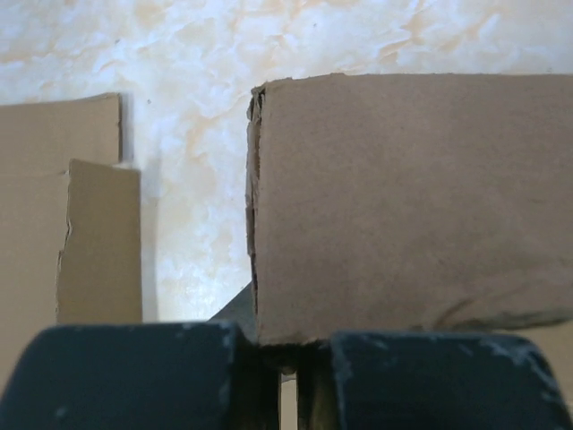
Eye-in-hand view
Query: Which one is closer to the lens, the spot at pixel <167, 279> or the spot at pixel <528, 356>, in this image?
Result: The spot at pixel <528, 356>, by the look of it.
Query: Find the depth of the spot at pixel <357, 24>.
Result: 24.3 centimetres or so.
Query: Distance between the spot at pixel <316, 22> and the spot at pixel <130, 279> please
Result: It comes to 23.0 centimetres.
Query: What's the camera depth reading for the spot at pixel <316, 22>?
Result: Roughly 24.9 centimetres.
Query: Depth of the spot at pixel <130, 279> from the viewer?
Result: The spot at pixel <130, 279> sits about 25.7 centimetres away.
Query: is the spot at pixel <51, 242> closer than 10 centimetres to the camera
Write 1 for yes and 0 for no.
Result: 0
Query: how far apart the spot at pixel <167, 279> and the spot at pixel <528, 356>
Result: I'd say 25.9 centimetres.
